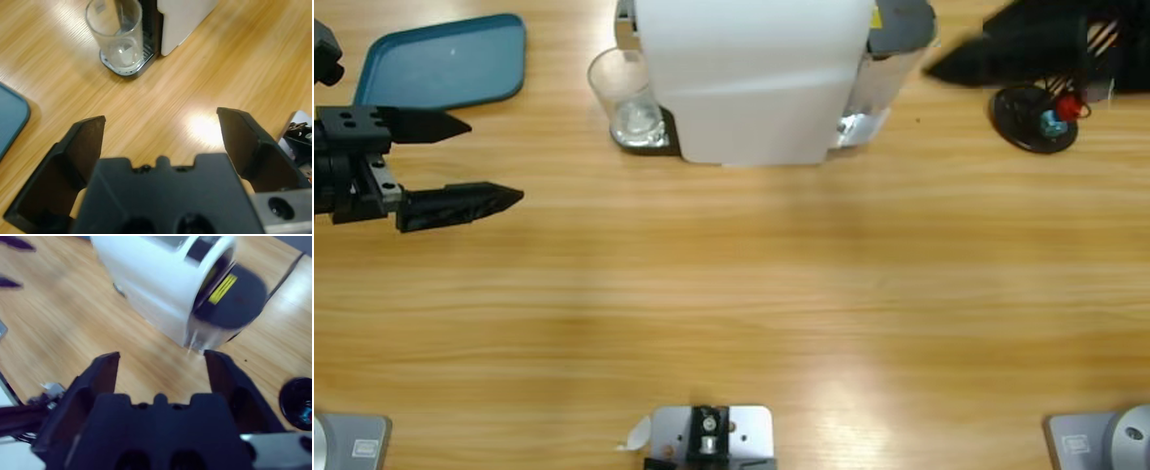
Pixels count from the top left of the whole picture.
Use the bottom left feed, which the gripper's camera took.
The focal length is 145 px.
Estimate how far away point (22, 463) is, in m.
0.34
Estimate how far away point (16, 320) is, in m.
0.43
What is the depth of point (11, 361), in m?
0.40
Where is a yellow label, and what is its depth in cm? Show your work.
Pixel: (221, 288)
Opposite edges: (211, 302), (234, 275)
Span in pixels = sqrt((234 - 211)**2 + (302 - 275)**2) = 35 px
Actual span ~ 5.1 cm
Distance = focal length * actual span / span in pixels = 145 * 5.1 / 35 = 21.1 cm
